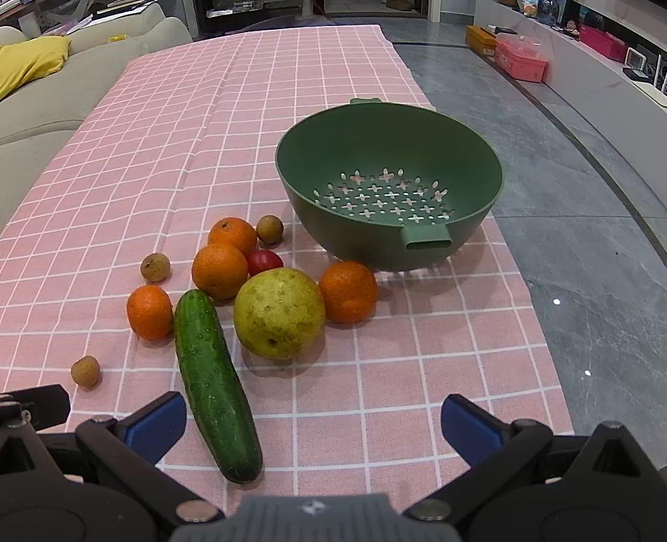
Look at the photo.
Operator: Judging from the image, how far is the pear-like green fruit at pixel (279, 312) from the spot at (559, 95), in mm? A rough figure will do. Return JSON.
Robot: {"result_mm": 2045}
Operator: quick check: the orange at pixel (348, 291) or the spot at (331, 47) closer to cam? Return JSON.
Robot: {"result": "orange at pixel (348, 291)"}
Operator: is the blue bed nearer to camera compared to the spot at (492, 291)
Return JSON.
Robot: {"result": null}
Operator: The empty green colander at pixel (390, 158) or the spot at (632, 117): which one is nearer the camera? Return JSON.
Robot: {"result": "empty green colander at pixel (390, 158)"}
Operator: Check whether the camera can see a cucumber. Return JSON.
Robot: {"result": true}
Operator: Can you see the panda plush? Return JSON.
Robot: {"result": false}
